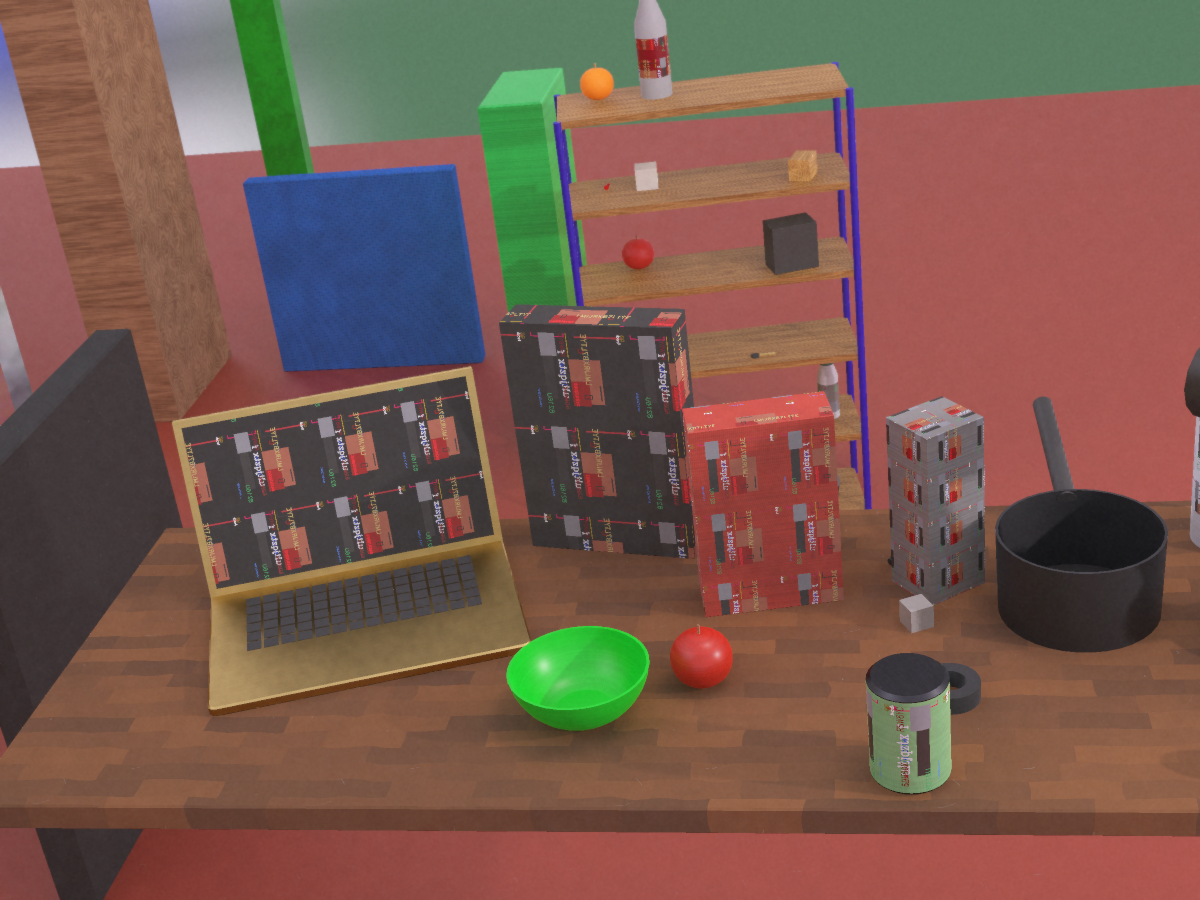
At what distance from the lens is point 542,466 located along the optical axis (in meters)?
1.919

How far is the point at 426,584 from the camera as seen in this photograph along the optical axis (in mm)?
1905

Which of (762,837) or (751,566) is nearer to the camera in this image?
(751,566)

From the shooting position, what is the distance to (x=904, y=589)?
180.6cm

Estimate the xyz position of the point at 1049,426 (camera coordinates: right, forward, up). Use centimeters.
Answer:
(50.3, 185.6, 2.6)

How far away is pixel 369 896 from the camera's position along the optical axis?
2.614 meters

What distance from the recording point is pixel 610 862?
2621mm

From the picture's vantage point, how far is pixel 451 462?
1.946 meters

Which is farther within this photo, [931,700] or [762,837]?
[762,837]

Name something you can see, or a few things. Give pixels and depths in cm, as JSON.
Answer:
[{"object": "bowl", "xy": [579, 676], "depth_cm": 171.2}, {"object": "cube", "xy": [916, 613], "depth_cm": 172.2}]

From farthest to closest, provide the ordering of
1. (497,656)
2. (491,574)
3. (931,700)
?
(491,574) → (497,656) → (931,700)

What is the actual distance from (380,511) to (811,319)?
103.96 inches

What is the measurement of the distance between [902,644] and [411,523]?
597 millimetres

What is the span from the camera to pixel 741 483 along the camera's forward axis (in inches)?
68.00

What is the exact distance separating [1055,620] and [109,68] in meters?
3.028

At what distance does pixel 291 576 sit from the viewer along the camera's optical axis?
194.4 cm

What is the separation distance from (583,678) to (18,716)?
117.2cm

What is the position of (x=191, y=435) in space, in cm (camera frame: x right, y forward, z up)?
(-46.7, 189.3, 1.7)
